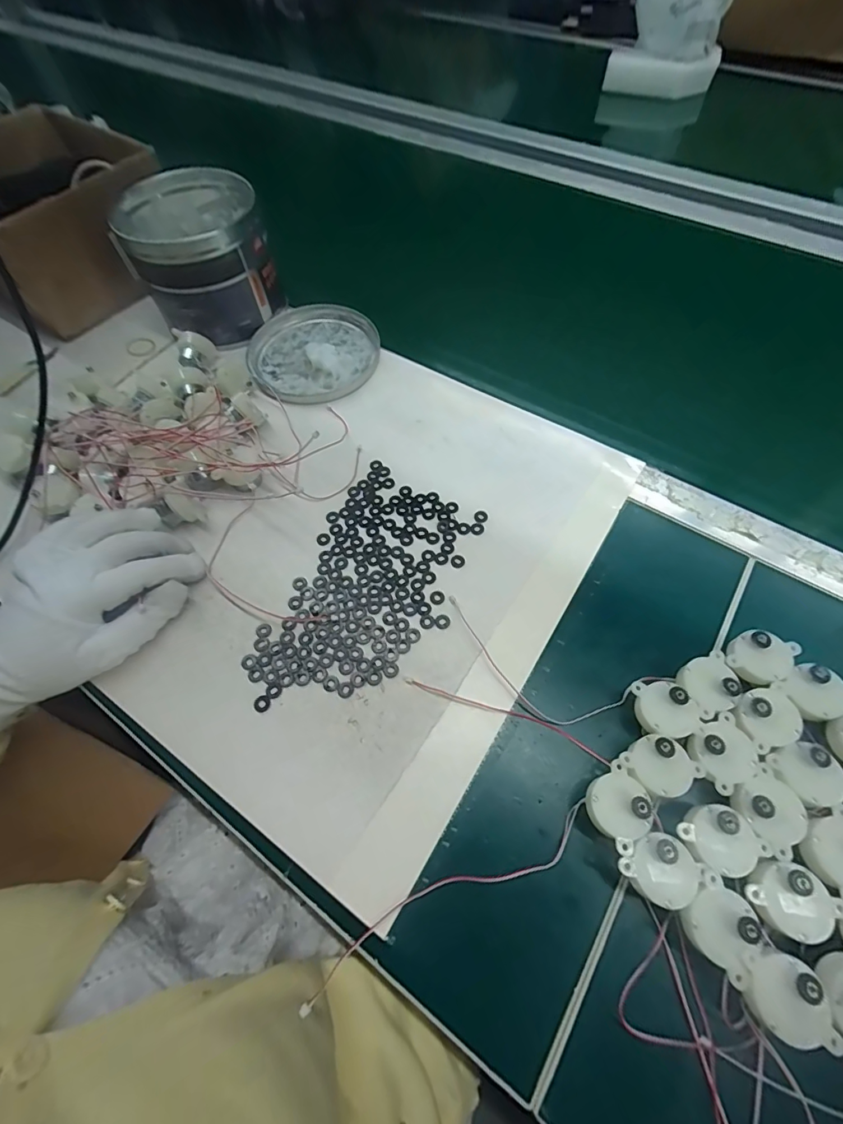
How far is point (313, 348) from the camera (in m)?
0.441
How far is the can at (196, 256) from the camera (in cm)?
45.2
